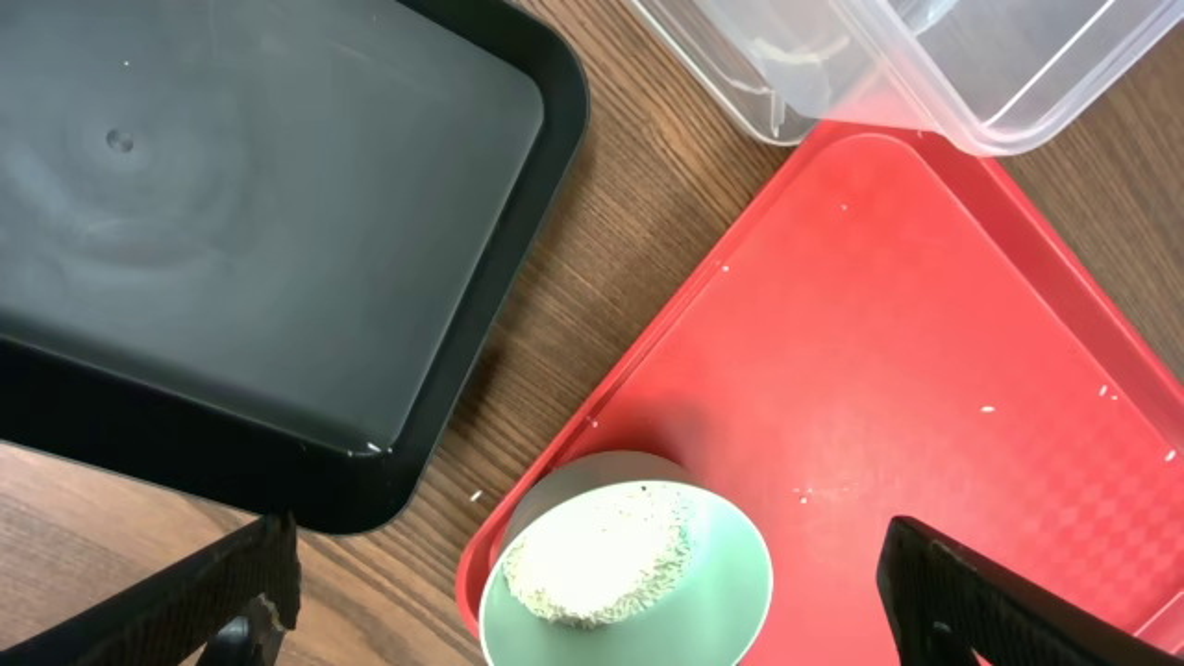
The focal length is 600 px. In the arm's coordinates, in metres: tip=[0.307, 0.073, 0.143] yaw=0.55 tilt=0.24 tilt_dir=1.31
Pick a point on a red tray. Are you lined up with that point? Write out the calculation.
Red tray: at (890, 367)
Going straight down, the gripper lands at: (525, 307)
Offset right in the picture ≈ 0.167 m
Offset up in the picture ≈ -0.033 m
Picture right, in the arm's axes = (cos(yaw), sin(yaw)) = (cos(0.55), sin(0.55)) = (0.853, 0.523)
Picture up, in the arm's axes = (-sin(yaw), cos(yaw)) = (-0.523, 0.853)
Move = offset right · picture right + offset up · picture up = 0.167 · (0.853, 0.523) + (-0.033) · (-0.523, 0.853) = (0.160, 0.059) m
Target = tip + move = (0.307, 0.073) + (0.160, 0.059) = (0.467, 0.132) m
Distance to move = √(0.160² + 0.059²) = 0.171 m
Lined up (within 0.02 m)? 0.171 ≥ 0.02, so no
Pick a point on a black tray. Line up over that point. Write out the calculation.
Black tray: at (285, 163)
Going straight down, the gripper lands at: (525, 307)
Offset right in the picture ≈ -0.082 m
Offset up in the picture ≈ 0.055 m
Picture right, in the arm's axes = (cos(yaw), sin(yaw)) = (cos(0.55), sin(0.55)) = (0.853, 0.523)
Picture up, in the arm's axes = (-sin(yaw), cos(yaw)) = (-0.523, 0.853)
Move = offset right · picture right + offset up · picture up = -0.082 · (0.853, 0.523) + 0.055 · (-0.523, 0.853) = (-0.099, 0.004) m
Target = tip + move = (0.307, 0.073) + (-0.099, 0.004) = (0.208, 0.077) m
Distance to move = √((-0.099)² + 0.004²) = 0.099 m
Lined up before moving (within 0.02 m)? 0.099 ≥ 0.02, so no
